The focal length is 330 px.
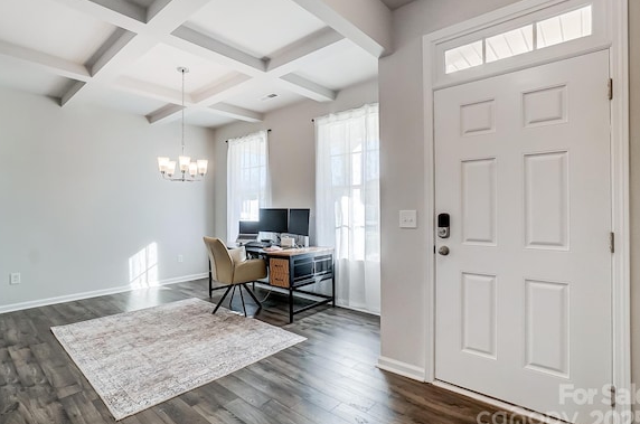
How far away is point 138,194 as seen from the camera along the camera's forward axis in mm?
5255

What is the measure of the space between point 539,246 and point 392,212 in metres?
0.96

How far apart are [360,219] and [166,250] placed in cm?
358

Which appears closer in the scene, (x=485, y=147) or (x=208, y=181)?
(x=485, y=147)

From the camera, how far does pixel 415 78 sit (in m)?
2.36

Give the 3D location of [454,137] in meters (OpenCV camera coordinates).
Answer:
(0.91, -0.50, 2.20)

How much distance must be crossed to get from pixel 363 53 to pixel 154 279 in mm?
4738

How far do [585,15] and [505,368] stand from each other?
2.08 meters

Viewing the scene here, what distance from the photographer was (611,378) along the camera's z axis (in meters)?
1.71

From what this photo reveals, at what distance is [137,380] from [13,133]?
3861mm

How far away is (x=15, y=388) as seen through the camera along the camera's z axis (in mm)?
2249

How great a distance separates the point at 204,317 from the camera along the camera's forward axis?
12.3 feet

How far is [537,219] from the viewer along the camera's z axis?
192 centimetres

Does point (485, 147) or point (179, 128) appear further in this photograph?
point (179, 128)

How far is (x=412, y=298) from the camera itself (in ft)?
7.84

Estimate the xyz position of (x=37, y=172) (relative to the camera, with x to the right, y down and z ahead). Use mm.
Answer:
(-3779, -523, 4313)

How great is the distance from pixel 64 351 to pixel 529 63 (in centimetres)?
419

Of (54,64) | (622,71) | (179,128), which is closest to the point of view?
(622,71)

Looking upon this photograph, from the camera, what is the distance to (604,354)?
1.73 m

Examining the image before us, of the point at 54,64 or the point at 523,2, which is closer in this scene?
the point at 523,2

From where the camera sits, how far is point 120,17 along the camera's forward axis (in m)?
2.40

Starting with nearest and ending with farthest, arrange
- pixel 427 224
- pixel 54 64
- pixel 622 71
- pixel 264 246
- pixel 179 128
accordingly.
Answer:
pixel 622 71 → pixel 427 224 → pixel 54 64 → pixel 264 246 → pixel 179 128

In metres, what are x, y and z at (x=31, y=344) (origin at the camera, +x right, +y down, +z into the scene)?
(-2.72, 1.25, 3.04)
